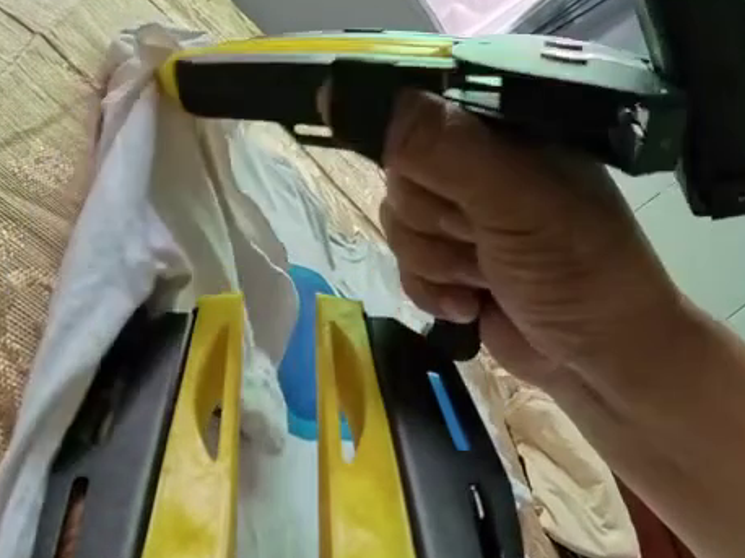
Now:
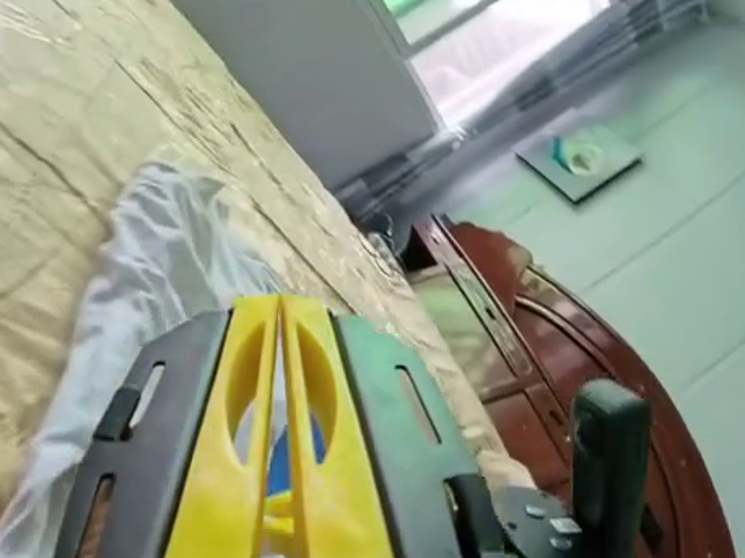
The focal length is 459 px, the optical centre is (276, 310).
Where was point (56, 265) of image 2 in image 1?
[52, 135]
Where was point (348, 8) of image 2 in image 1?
out of view
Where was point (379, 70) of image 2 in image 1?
[390, 1]
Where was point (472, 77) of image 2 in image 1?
[484, 12]
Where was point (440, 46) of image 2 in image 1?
out of view
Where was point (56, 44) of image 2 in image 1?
out of view
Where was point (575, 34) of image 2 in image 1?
out of view
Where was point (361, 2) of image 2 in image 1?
out of view
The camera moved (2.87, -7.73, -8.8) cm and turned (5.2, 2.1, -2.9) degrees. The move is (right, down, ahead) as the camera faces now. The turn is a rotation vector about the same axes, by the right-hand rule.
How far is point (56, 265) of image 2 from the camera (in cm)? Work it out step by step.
In image 1: (52, 135)
Lens distortion: too large to triangulate
Estimated depth ≈ 41.5 cm
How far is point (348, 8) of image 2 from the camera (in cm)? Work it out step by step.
In image 1: out of view, so can't triangulate
Estimated depth ≈ 238.0 cm
